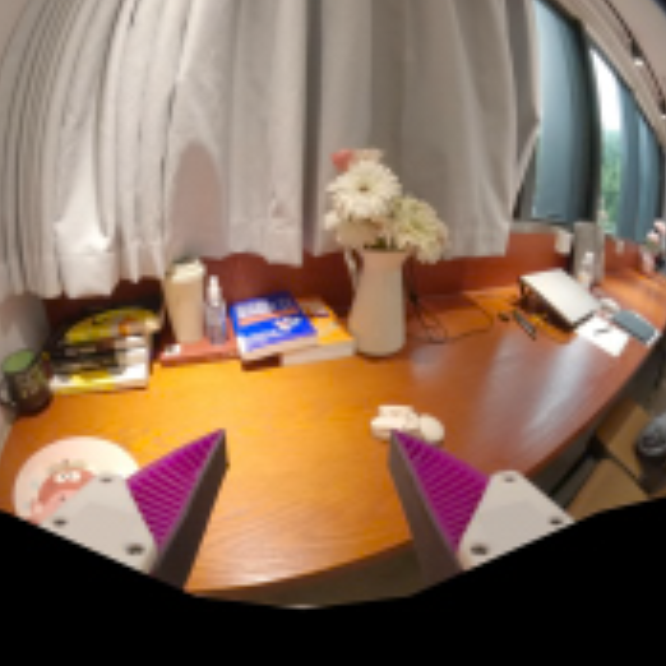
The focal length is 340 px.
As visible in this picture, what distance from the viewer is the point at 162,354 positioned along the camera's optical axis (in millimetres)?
593

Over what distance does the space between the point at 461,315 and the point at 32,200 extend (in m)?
0.986

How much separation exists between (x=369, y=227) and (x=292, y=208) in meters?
0.136

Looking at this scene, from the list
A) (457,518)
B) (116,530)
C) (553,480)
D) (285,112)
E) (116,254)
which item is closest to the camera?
(116,530)

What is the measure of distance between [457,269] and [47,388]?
107.5cm

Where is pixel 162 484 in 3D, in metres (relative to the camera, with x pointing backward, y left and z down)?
(-0.100, 0.059, 0.056)

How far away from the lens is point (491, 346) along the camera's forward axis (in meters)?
0.726

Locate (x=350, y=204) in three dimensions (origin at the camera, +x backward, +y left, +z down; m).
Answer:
(-0.489, -0.029, -0.196)

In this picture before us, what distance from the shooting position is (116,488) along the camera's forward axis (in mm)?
87

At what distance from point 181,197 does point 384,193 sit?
13.25 inches

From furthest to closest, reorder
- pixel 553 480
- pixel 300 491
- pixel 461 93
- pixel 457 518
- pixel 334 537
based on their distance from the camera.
pixel 553 480 → pixel 461 93 → pixel 300 491 → pixel 334 537 → pixel 457 518

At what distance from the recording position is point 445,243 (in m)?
0.571

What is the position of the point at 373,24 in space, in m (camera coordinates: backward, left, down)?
(-0.524, -0.119, -0.713)

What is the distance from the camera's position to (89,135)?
1.144 ft

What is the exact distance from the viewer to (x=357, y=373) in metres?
0.624

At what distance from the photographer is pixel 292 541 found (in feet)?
1.054

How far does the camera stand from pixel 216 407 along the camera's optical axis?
514mm

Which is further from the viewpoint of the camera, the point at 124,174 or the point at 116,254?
the point at 116,254

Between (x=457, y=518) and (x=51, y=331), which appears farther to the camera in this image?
(x=51, y=331)

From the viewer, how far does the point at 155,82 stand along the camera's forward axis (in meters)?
0.348

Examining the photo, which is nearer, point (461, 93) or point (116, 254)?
point (116, 254)

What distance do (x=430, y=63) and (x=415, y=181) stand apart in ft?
1.016

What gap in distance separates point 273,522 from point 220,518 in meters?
0.064
